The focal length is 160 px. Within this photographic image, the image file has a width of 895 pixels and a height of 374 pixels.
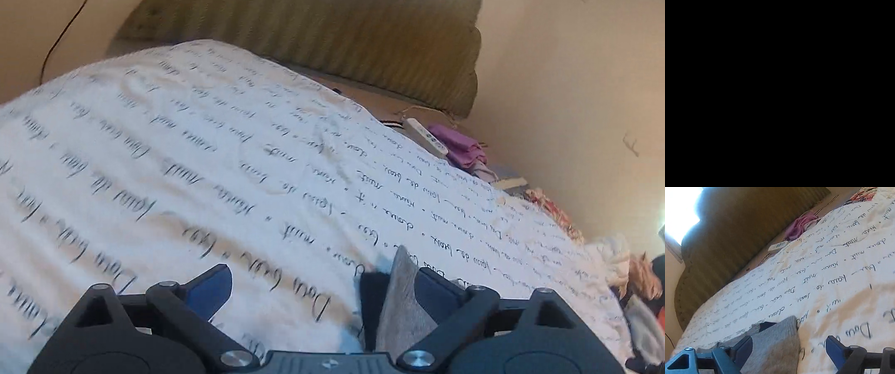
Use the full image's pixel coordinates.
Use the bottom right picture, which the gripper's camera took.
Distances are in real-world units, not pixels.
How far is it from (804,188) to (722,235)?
1.05 metres

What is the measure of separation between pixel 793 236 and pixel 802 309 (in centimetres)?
72.9

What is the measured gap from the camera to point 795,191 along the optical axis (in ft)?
5.03

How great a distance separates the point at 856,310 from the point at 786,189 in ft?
5.29

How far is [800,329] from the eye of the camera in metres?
0.26

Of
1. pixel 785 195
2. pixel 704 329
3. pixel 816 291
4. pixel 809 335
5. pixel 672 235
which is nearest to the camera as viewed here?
pixel 809 335

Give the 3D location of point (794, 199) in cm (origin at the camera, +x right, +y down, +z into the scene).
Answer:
(14.1, -84.8, 152.7)

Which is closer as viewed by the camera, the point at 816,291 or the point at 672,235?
the point at 816,291

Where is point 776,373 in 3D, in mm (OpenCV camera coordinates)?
(-7, 133, 204)

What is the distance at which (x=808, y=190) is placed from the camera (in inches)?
63.77

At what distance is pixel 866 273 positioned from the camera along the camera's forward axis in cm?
24.6

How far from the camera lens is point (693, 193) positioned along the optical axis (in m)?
1.14

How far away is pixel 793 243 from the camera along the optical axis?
2.114 ft

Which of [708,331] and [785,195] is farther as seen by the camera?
[785,195]

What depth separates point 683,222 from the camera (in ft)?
3.67

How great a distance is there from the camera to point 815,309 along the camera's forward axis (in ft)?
0.88

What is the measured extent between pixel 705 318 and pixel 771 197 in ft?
4.00
